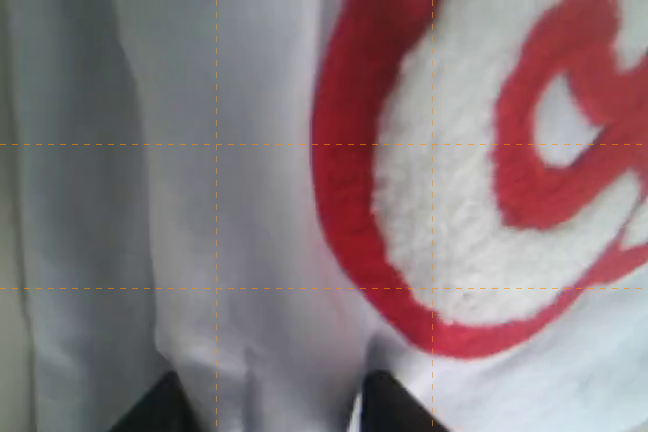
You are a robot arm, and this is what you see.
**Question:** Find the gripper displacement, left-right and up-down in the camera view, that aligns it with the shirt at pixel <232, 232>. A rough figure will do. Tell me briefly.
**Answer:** Translate 0.01m to the left and 0.04m up.

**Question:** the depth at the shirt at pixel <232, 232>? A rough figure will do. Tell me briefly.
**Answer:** 0.10m, roughly.

